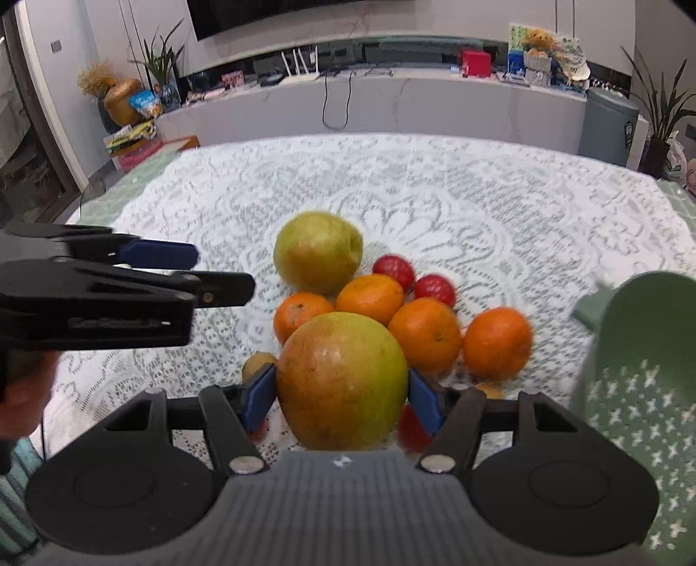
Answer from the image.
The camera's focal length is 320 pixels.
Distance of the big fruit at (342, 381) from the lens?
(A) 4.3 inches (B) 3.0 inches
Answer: (A)
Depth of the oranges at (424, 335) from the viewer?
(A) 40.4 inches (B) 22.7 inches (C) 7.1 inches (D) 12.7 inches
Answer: (C)
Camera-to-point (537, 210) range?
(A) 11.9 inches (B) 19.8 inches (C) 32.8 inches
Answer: (A)
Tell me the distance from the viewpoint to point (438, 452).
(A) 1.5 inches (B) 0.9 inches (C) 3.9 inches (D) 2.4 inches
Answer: (D)
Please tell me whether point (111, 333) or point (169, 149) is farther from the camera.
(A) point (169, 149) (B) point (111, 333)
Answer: (A)
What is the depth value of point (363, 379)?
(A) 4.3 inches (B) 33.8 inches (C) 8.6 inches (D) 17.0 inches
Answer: (A)
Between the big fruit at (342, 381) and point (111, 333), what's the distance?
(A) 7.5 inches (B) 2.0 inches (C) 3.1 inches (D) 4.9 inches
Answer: (C)
